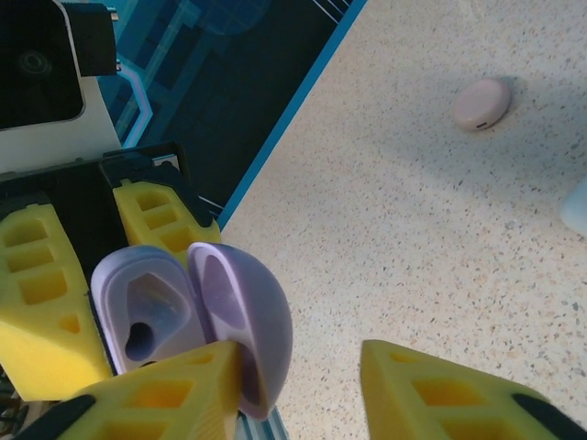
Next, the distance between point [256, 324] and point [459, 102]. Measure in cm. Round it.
33cm
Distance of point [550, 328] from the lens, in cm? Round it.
23cm
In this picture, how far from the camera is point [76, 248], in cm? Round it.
14cm
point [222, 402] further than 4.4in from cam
nope
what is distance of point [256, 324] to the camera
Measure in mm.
79mm
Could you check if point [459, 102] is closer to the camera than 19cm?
nope
